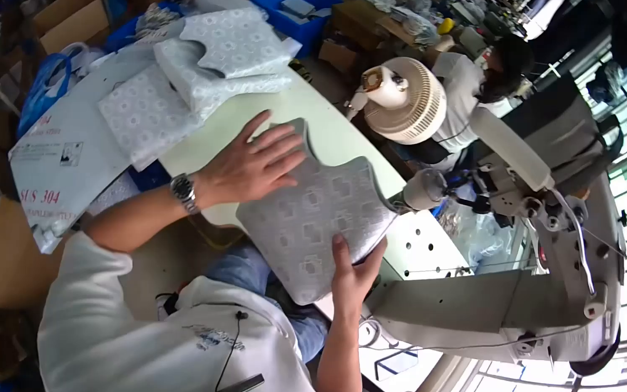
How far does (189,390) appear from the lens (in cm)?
16.1

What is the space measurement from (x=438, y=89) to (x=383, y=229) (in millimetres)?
703

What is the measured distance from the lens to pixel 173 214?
34.3 cm

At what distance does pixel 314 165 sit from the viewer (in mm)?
452

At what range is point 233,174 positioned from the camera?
346mm

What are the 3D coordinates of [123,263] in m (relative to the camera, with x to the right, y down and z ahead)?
(-0.262, 0.095, 0.280)

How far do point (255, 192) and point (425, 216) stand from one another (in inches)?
27.76

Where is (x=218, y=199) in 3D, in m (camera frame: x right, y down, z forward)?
(-0.136, 0.005, 0.357)

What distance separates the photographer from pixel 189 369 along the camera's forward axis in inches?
7.34

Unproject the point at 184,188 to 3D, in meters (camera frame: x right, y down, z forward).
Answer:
(-0.183, -0.012, 0.337)

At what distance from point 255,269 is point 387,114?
2.246 ft

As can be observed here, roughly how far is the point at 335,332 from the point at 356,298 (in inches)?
2.89

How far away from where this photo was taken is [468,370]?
60.8cm

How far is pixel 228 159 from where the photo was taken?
35.3cm

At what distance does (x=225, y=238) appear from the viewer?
40.88 inches

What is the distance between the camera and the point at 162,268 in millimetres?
1244
